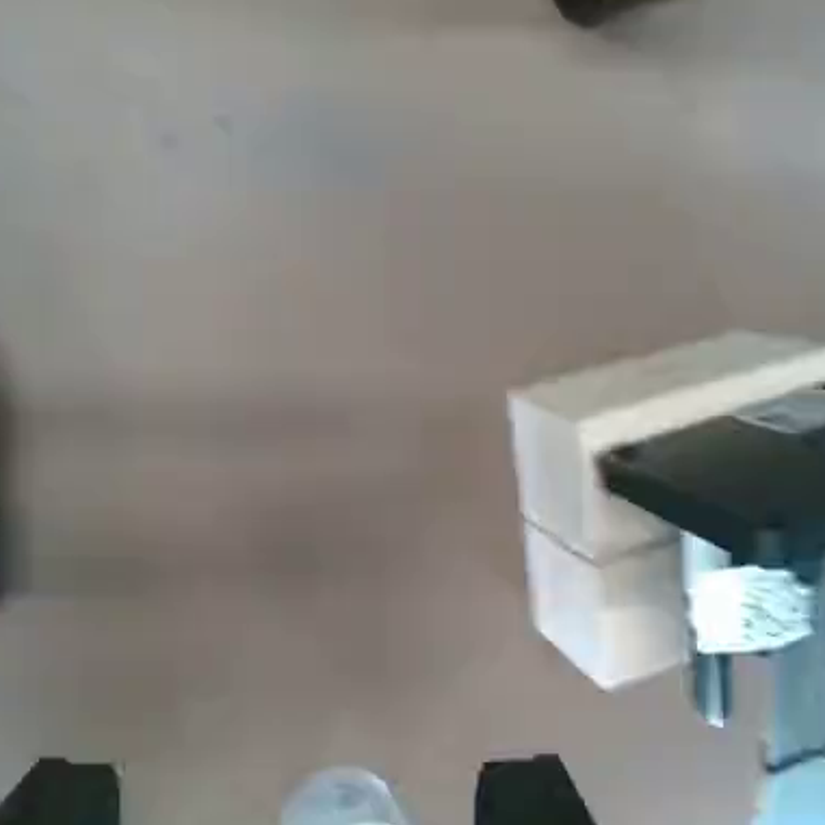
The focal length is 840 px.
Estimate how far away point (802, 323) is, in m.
0.658
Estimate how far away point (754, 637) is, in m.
0.426
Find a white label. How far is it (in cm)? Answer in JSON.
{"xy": [743, 609], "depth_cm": 41.9}
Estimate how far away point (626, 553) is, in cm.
54.9
